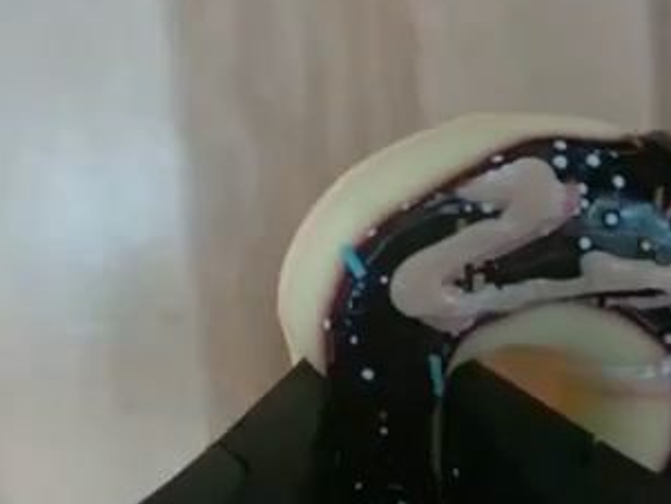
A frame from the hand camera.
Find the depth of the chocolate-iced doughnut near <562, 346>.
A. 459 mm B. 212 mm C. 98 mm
C.

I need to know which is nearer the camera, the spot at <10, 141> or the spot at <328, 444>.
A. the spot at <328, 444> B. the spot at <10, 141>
A.

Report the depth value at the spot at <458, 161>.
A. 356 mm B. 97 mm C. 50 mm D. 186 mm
B.

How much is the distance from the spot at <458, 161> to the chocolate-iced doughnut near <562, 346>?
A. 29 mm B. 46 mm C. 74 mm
A.

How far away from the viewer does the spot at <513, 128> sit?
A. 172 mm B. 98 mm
B.

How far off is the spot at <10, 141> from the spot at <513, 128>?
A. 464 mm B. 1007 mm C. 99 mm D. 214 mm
C.

